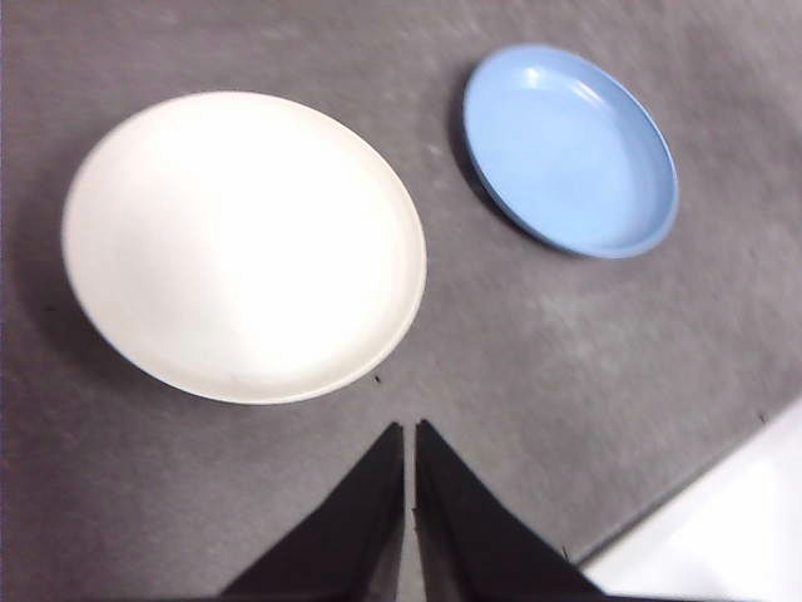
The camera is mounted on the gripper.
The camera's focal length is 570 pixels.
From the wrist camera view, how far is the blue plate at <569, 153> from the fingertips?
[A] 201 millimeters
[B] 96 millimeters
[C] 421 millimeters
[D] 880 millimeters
C
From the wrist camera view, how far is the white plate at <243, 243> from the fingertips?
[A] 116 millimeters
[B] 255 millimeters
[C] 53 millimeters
B
